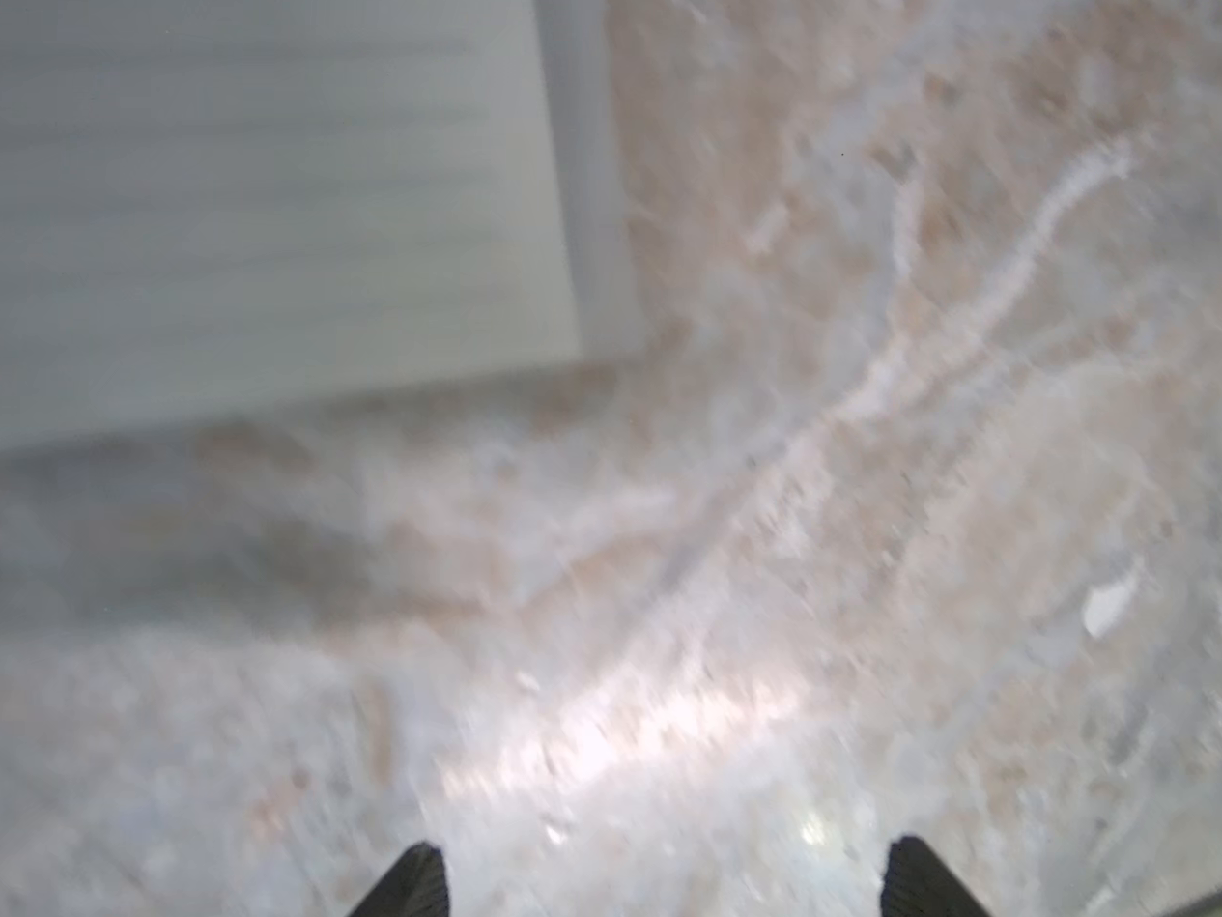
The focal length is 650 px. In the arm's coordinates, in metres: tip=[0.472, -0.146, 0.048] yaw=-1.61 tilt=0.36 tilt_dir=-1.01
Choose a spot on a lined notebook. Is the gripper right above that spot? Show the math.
Lined notebook: pixel (170, 160)
Spot straight below the gripper: (602, 688)
Error right in the picture ~ -0.061 m
Error up in the picture ~ 0.093 m
Picture right, in the arm's axes = (cos(yaw), sin(yaw)) = (cos(-1.61), sin(-1.61)) = (-0.039, -0.999)
Picture up, in the arm's axes = (-sin(yaw), cos(yaw)) = (0.999, -0.039)
Move = error right * picture right + error up * picture up = -0.061 * (-0.039, -0.999) + 0.093 * (0.999, -0.039) = (0.095, 0.057) m
Goal = tip + move = (0.472, -0.146) + (0.095, 0.057) = (0.567, -0.089) m
Length of the move = sqrt(0.095**2 + 0.057**2) = 0.111 m
Lined up (within 0.02 m)? 0.111 >= 0.02, so no
